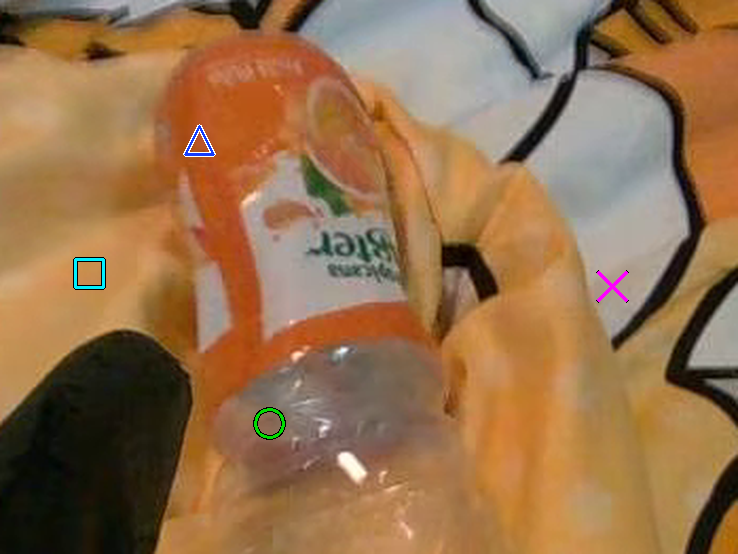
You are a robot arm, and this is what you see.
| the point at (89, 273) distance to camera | 208 millimeters |
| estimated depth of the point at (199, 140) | 197 millimeters |
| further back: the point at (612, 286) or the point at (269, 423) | The point at (612, 286) |
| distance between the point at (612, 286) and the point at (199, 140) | 132 millimeters |
